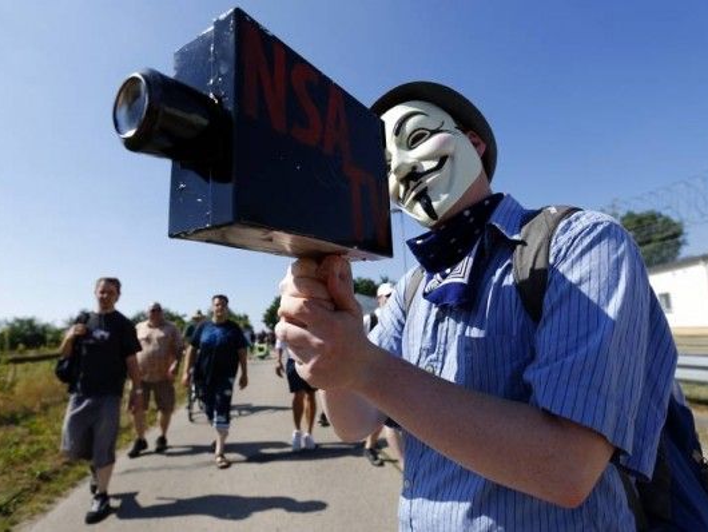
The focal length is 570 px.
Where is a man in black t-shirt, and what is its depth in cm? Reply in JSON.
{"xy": [100, 389], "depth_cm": 392.0}
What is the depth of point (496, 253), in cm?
133.3
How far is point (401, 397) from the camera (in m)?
1.093
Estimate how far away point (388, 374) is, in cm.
110.2
